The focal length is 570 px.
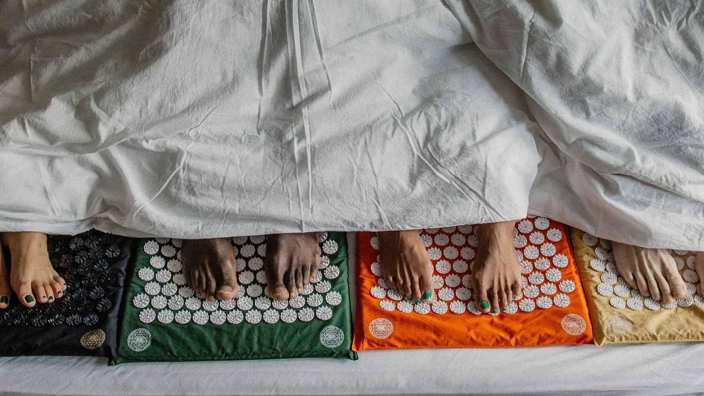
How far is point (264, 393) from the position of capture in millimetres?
1172

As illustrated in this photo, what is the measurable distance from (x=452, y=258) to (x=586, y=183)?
1.09ft

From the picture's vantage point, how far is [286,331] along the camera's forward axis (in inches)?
47.1

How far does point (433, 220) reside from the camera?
1210 millimetres

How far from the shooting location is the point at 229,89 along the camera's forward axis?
117 centimetres

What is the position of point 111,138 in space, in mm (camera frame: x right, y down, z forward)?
(-483, -120, 1156)

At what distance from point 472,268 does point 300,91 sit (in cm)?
53

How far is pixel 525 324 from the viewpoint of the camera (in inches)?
47.6

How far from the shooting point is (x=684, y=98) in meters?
1.15

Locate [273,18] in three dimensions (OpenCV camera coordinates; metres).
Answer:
(-0.16, -0.36, 1.15)

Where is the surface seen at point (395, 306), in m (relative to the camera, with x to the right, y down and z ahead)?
(0.09, 0.23, 1.23)

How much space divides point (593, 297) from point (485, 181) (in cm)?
35

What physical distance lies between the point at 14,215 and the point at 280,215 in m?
0.55

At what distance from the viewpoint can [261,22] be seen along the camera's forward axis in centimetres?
116

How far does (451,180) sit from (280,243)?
394mm

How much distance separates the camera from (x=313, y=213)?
1201 mm

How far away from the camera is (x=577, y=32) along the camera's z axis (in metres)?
1.10

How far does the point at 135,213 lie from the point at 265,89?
1.23ft
